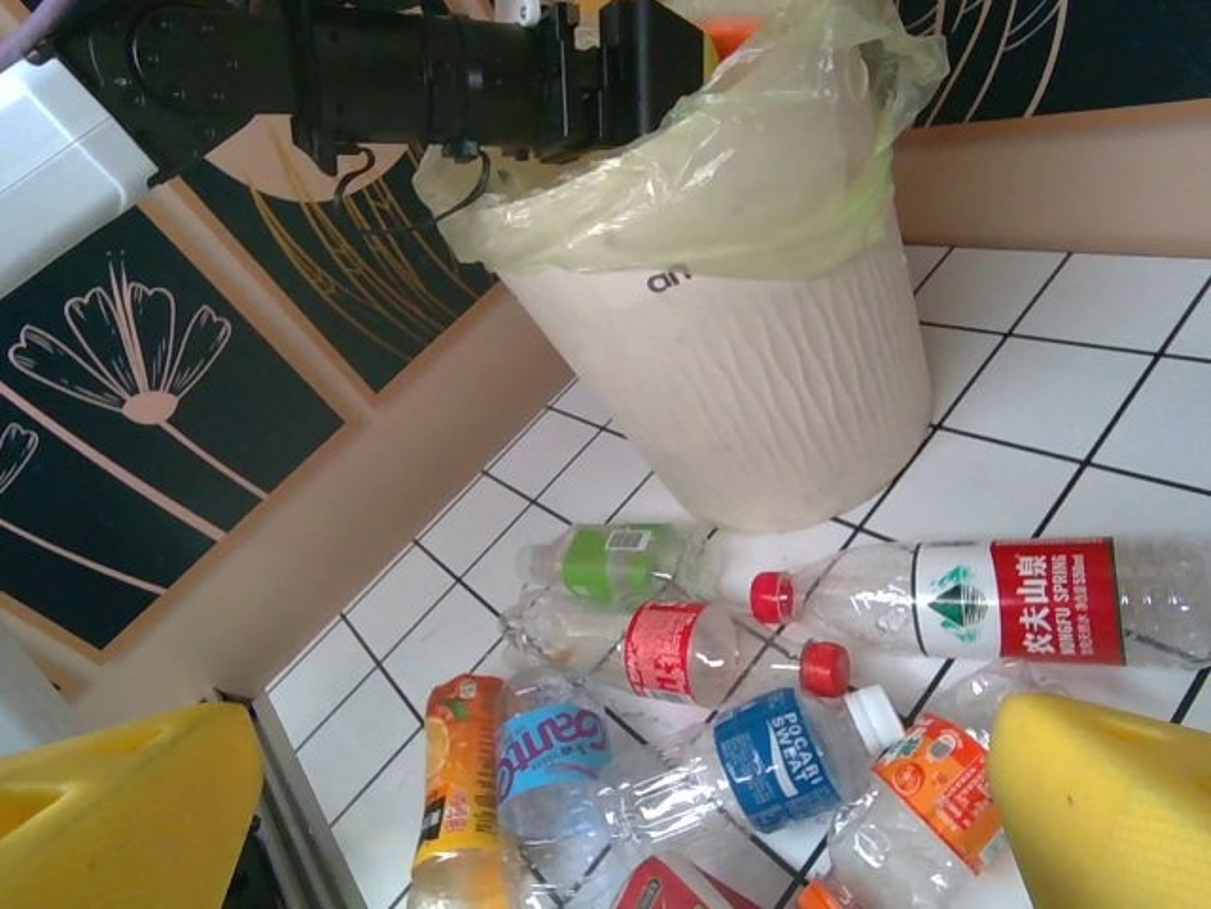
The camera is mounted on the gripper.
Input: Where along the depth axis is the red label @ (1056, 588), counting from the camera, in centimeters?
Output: Approx. 35.4 centimeters.
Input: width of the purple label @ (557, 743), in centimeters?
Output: Approx. 4.5 centimeters.
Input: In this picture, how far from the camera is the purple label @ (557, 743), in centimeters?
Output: Approx. 42.6 centimeters.
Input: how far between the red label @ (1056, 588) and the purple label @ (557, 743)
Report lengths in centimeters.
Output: Approx. 27.3 centimeters.
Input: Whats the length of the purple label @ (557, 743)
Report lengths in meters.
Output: Approx. 0.067 meters.
